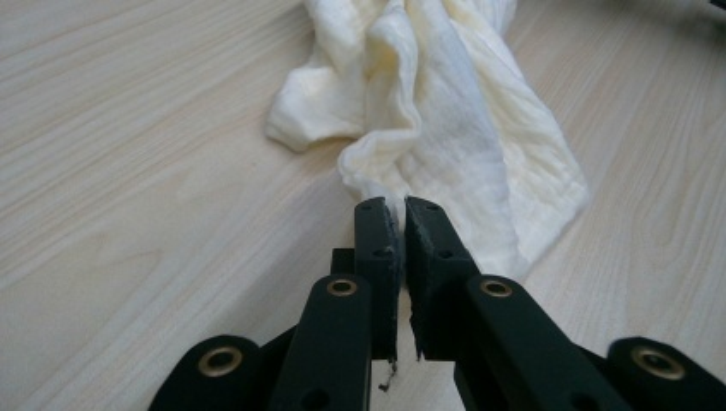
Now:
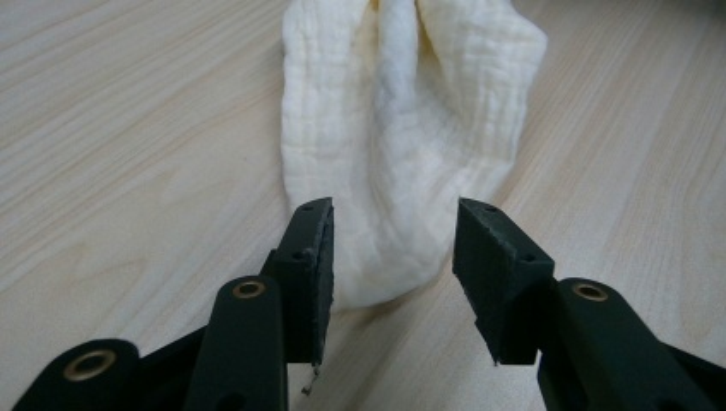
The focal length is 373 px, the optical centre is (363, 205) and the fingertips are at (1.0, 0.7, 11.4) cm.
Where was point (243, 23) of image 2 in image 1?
[253, 39]
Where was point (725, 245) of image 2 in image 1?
[663, 257]
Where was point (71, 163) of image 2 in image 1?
[91, 160]
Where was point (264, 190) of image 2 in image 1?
[271, 193]
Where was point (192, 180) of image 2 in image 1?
[205, 181]
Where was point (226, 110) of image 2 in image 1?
[237, 119]
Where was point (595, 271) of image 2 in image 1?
[557, 275]
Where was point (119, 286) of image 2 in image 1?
[137, 274]
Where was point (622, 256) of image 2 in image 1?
[581, 263]
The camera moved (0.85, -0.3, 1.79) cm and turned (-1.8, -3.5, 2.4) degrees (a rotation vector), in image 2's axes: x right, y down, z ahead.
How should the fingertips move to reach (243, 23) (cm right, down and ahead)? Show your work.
In image 1: (253, 39)
Lens distortion: small
With the camera's turn undone = (253, 39) rotated by (1.8, 3.5, -2.4) degrees = (269, 32)
Shift in x = 269 - 243 = 26 px
Pixels from centre = 269 - 363 = -94 px
Depth = (focal length * move right - pixels from centre * move ahead) / shift = (373 * 0.85 - (-94) * 1.79) / 26 = (317.05 - (-168.26)) / 26 = 485.31 / 26 = 18.7 cm
Right of the camera = (x - centre x) * depth / focal length = (243 - 363) * 18.7 / 373 = -6.0 cm
Down from the camera = (y - centre y) * depth / focal length = (23 - 205) * 18.7 / 373 = -9.1 cm
Offset = (right, down, depth) - fingertips = (-6.0, -9.1, 18.7) - (1.0, 0.7, 11.4) = (-7.0, -9.8, 7.3) cm
Would closing now pinch that exact spot? no
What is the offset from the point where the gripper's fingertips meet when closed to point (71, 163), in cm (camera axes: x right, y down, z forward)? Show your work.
In image 1: (91, 160)
Lens distortion: small
With the camera's turn undone = (91, 160) rotated by (1.8, 3.5, -2.4) degrees = (122, 161)
Shift in x = 122 - 71 = 51 px
Pixels from centre = 122 - 363 = -241 px
Depth = (focal length * move right - pixels from centre * move ahead) / shift = (373 * 0.85 - (-241) * 1.79) / 51 = (317.05 - (-431.39)) / 51 = 748.44 / 51 = 14.7 cm
Right of the camera: about -11.7 cm
Down from the camera: about -1.7 cm
Offset = (right, down, depth) - fingertips = (-11.7, -1.7, 14.7) - (1.0, 0.7, 11.4) = (-12.7, -2.4, 3.3) cm
Would closing now pinch that exact spot? no
